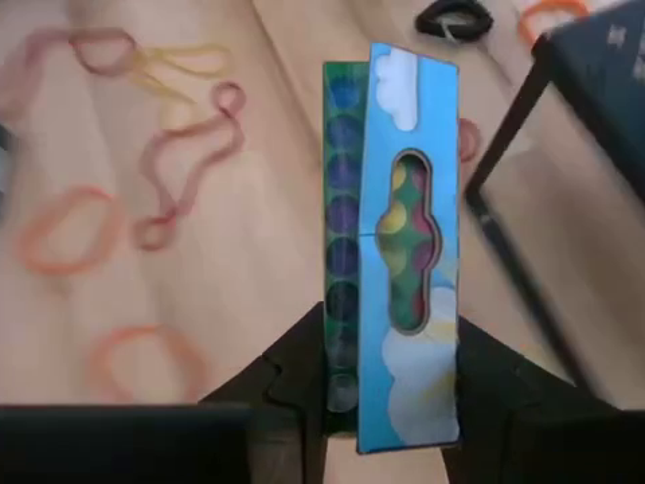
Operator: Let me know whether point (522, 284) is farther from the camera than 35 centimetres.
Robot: Nope.
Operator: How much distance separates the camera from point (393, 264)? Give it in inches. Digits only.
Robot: 3.1
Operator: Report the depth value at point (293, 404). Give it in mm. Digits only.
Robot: 60
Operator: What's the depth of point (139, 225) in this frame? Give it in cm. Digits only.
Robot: 28.9
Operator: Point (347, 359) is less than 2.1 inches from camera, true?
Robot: Nope.
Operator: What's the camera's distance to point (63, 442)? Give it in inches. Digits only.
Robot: 1.4
